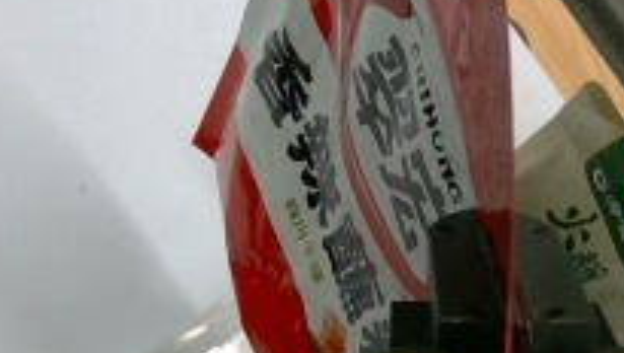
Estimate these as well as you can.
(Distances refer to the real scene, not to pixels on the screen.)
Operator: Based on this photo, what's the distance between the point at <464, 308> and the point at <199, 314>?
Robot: roughly 295mm
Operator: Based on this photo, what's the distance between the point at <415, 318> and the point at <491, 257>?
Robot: roughly 14mm
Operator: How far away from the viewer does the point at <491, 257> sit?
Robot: roughly 92mm
